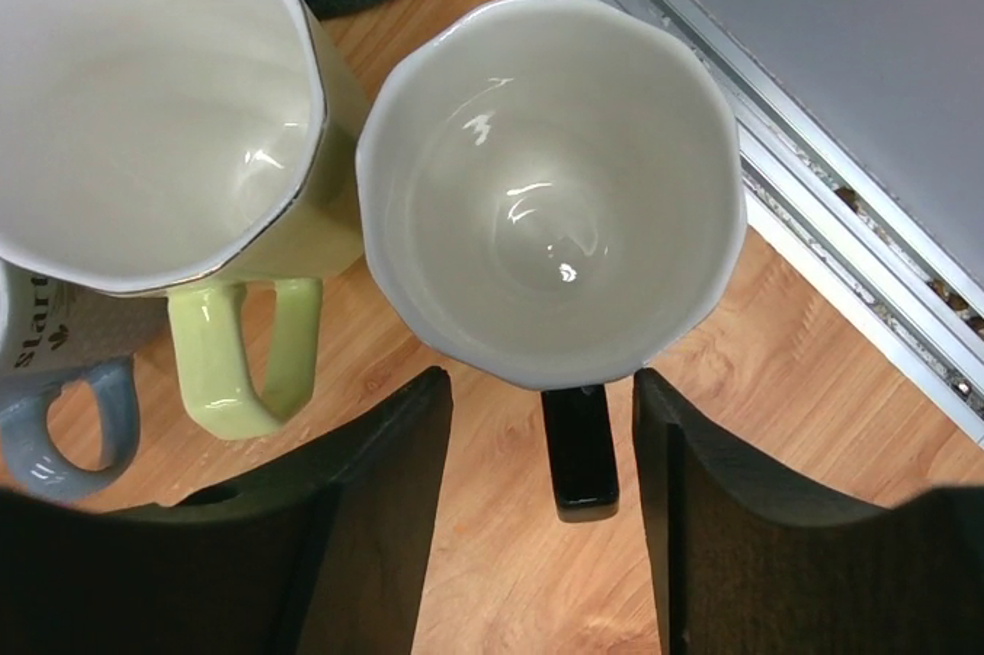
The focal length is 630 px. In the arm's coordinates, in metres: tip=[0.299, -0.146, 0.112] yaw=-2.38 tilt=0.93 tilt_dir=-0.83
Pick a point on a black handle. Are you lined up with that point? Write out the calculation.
Black handle: pixel (580, 452)
Spot straight below the gripper: (540, 384)
Gap right in the image ≈ 0.010 m
Gap up in the image ≈ -0.016 m
Image right, in the arm's axes = (cos(yaw), sin(yaw)) = (cos(-2.38), sin(-2.38)) = (-0.724, -0.690)
Image up, in the arm's axes = (-sin(yaw), cos(yaw)) = (0.690, -0.724)
Move = gap right × image right + gap up × image up = 0.010 × (-0.724, -0.690) + (-0.016) × (0.690, -0.724) = (-0.018, 0.005) m
Target = tip + move = (0.299, -0.146) + (-0.018, 0.005) = (0.281, -0.141) m
Length of the move = √((-0.018)² + 0.005²) = 0.019 m
Lined up (within 0.02 m)? 0.019 < 0.02, so yes
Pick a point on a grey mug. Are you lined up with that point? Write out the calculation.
Grey mug: pixel (44, 379)
Spot straight below the gripper: (540, 384)
Gap right in the image ≈ -0.137 m
Gap up in the image ≈ 0.000 m
Image right, in the arm's axes = (cos(yaw), sin(yaw)) = (cos(-2.38), sin(-2.38)) = (-0.724, -0.690)
Image up, in the arm's axes = (-sin(yaw), cos(yaw)) = (0.690, -0.724)
Move = gap right × image right + gap up × image up = -0.137 × (-0.724, -0.690) + 0.000 × (0.690, -0.724) = (0.099, 0.095) m
Target = tip + move = (0.299, -0.146) + (0.099, 0.095) = (0.398, -0.051) m
Length of the move = √(0.099² + 0.095²) = 0.137 m
Lined up (within 0.02 m)? 0.137 ≥ 0.02, so no
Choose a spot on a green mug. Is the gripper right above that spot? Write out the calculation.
Green mug: pixel (130, 103)
Spot straight below the gripper: (540, 384)
Gap right in the image ≈ -0.114 m
Gap up in the image ≈ 0.076 m
Image right, in the arm's axes = (cos(yaw), sin(yaw)) = (cos(-2.38), sin(-2.38)) = (-0.724, -0.690)
Image up, in the arm's axes = (-sin(yaw), cos(yaw)) = (0.690, -0.724)
Move = gap right × image right + gap up × image up = -0.114 × (-0.724, -0.690) + 0.076 × (0.690, -0.724) = (0.135, 0.024) m
Target = tip + move = (0.299, -0.146) + (0.135, 0.024) = (0.434, -0.122) m
Length of the move = √(0.135² + 0.024²) = 0.137 m
Lined up (within 0.02 m)? 0.137 ≥ 0.02, so no
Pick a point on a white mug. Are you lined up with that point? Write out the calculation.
White mug: pixel (551, 190)
Spot straight below the gripper: (540, 384)
Gap right in the image ≈ 0.003 m
Gap up in the image ≈ 0.043 m
Image right, in the arm's axes = (cos(yaw), sin(yaw)) = (cos(-2.38), sin(-2.38)) = (-0.724, -0.690)
Image up, in the arm's axes = (-sin(yaw), cos(yaw)) = (0.690, -0.724)
Move = gap right × image right + gap up × image up = 0.003 × (-0.724, -0.690) + 0.043 × (0.690, -0.724) = (0.027, -0.033) m
Target = tip + move = (0.299, -0.146) + (0.027, -0.033) = (0.326, -0.179) m
Length of the move = √(0.027² + (-0.033)²) = 0.043 m
Lined up (within 0.02 m)? 0.043 ≥ 0.02, so no
